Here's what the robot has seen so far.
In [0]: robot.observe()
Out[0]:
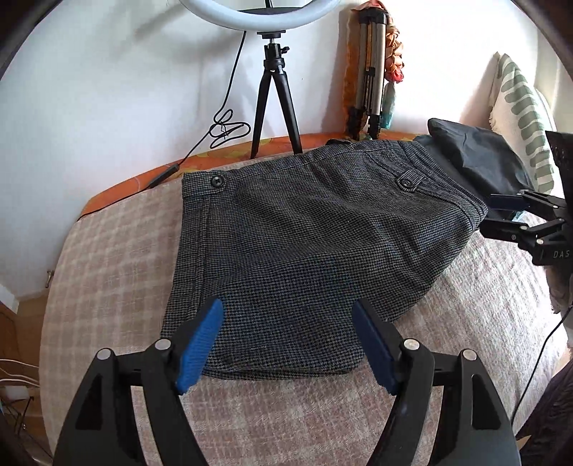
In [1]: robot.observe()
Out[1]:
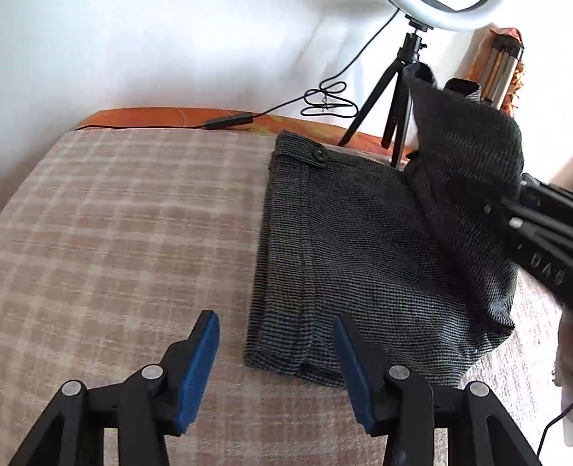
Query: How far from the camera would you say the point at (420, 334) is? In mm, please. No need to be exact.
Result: Around 184 mm.
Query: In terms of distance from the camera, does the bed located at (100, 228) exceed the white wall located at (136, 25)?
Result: No.
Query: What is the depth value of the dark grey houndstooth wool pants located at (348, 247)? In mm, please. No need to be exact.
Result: Around 245 mm.
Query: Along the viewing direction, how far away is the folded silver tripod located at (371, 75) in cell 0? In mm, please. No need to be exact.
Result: Around 301 mm.
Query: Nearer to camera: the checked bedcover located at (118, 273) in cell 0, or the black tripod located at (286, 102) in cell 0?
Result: The checked bedcover.
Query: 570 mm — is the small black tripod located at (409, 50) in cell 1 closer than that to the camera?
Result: Yes.
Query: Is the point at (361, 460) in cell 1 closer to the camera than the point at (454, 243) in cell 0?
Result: Yes.
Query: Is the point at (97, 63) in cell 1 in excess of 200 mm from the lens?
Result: Yes.
